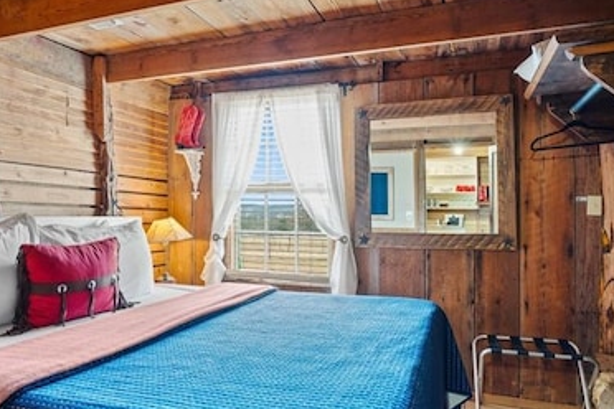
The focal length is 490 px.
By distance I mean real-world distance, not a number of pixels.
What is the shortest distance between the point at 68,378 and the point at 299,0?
221 centimetres

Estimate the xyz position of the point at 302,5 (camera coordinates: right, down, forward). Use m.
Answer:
(-0.04, -1.08, 2.75)

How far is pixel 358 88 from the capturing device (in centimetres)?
371

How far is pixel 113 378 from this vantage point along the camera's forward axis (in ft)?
4.11

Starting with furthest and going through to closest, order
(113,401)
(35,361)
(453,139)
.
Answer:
(453,139) > (35,361) > (113,401)

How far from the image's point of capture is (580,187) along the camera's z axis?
331 cm

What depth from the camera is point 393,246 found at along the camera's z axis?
141 inches

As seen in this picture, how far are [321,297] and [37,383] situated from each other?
5.46ft

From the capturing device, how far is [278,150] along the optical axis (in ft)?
12.7

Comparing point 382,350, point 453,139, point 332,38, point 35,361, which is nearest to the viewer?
point 35,361

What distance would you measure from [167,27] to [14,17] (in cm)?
85

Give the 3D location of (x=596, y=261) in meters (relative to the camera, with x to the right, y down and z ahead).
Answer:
(1.81, 0.37, 3.24)

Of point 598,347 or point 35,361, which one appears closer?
point 35,361

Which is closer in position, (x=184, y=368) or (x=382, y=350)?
(x=184, y=368)

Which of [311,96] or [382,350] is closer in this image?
[382,350]

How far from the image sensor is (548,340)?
121 inches

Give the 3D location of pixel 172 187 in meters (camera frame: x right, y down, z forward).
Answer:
(-1.19, -0.15, 4.16)

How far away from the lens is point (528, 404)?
322 centimetres

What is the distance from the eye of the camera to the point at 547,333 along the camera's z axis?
3.29m

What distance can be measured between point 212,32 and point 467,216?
209 cm

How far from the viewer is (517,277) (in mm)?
3357

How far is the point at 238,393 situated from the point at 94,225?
2.01 m

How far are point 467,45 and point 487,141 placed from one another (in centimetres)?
63
